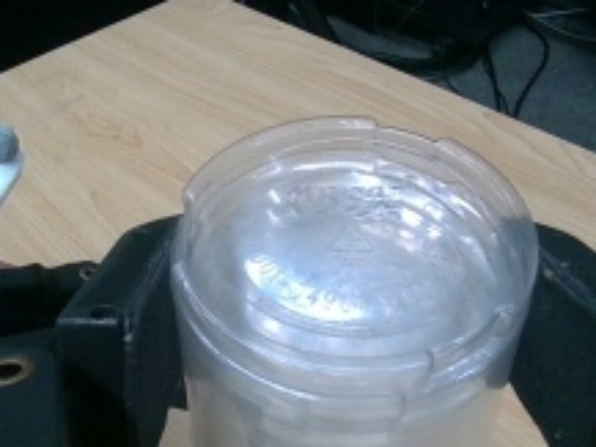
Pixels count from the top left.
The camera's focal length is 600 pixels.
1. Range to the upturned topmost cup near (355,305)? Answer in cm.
7.9 cm from the camera.
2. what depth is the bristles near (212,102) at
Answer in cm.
I don't see the bristles anywhere in the frame.
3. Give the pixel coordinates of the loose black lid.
I'd need a view that shows the loose black lid, and this one doesn't.
